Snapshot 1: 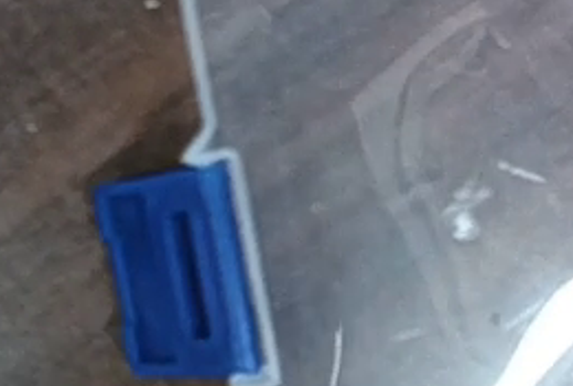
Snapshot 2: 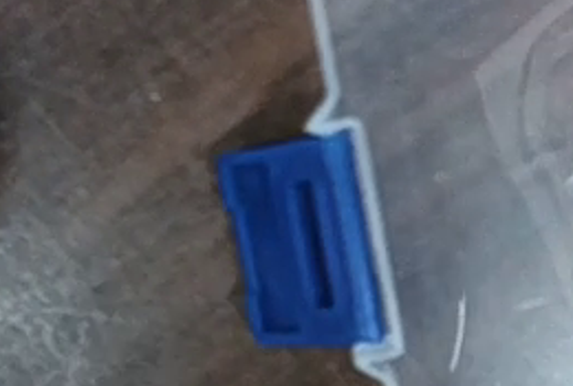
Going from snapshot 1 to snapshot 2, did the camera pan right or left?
left

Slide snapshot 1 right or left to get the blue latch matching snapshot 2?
right

